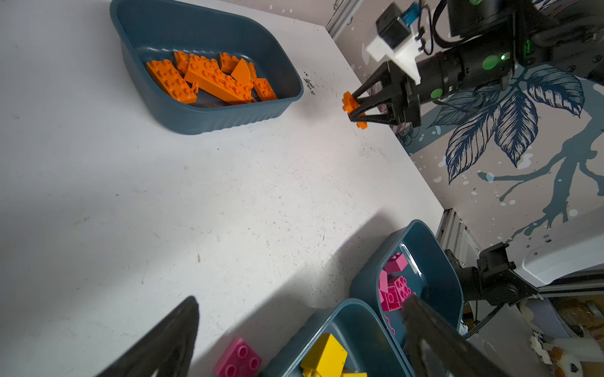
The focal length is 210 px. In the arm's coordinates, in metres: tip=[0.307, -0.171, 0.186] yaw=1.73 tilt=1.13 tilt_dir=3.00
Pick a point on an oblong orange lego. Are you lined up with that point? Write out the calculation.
Oblong orange lego: pixel (351, 104)
Where the gripper would land if lowered vertically: (206, 321)
Offset right in the image ≈ 0.141 m
Offset up in the image ≈ 0.290 m
Image right, in the arm's axes = (cos(yaw), sin(yaw)) = (cos(1.73), sin(1.73)) = (-0.159, 0.987)
Image up, in the arm's axes = (-sin(yaw), cos(yaw)) = (-0.987, -0.159)
Move = offset right × image right + offset up × image up = 0.141 × (-0.159, 0.987) + 0.290 × (-0.987, -0.159) = (-0.309, 0.093) m
Goal = tip + move = (0.307, -0.171) + (-0.309, 0.093) = (-0.002, -0.078) m
Length of the move = √((-0.309)² + 0.093²) = 0.323 m
Lined up (within 0.02 m)? 0.323 ≥ 0.02, so no
